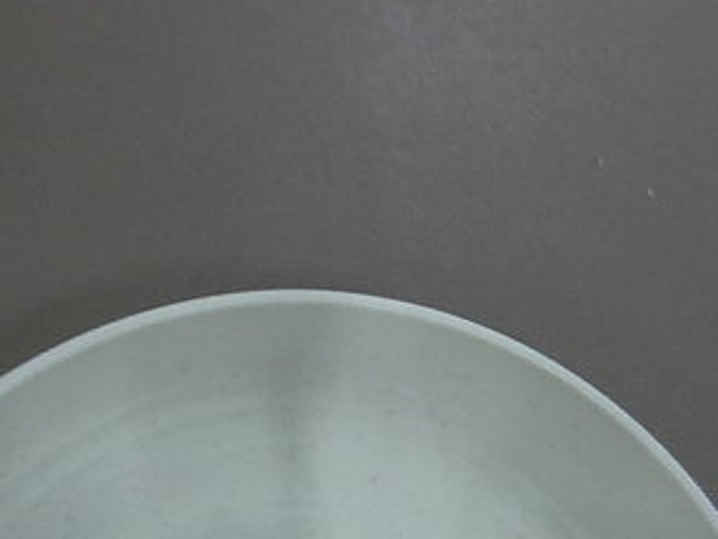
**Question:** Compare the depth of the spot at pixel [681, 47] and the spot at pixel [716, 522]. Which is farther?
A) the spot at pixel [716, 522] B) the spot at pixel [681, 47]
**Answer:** B

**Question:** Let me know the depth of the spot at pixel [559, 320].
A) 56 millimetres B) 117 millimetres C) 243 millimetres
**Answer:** C

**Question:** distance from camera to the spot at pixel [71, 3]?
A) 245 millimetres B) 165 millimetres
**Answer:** A

